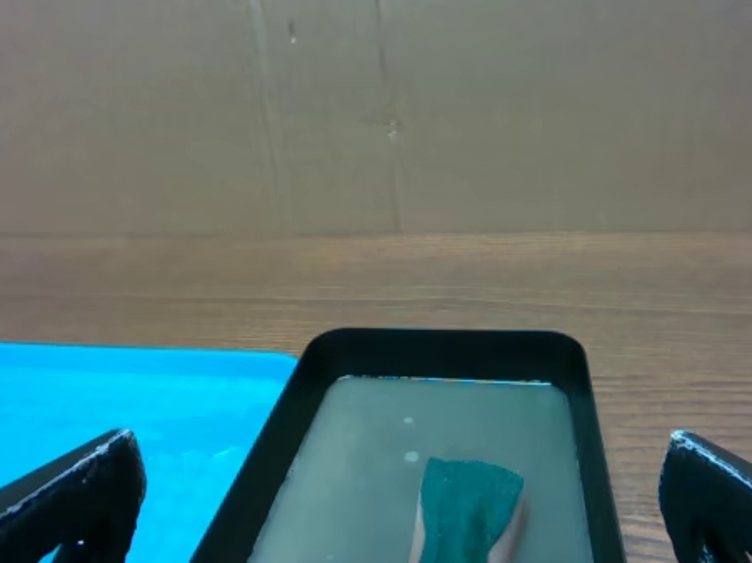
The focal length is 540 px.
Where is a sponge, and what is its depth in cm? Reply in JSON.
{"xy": [466, 500], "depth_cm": 28.9}
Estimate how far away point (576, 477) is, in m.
0.305
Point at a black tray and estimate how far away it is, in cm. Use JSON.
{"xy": [437, 350], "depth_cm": 38.6}
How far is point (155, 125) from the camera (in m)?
0.654
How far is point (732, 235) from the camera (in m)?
0.562
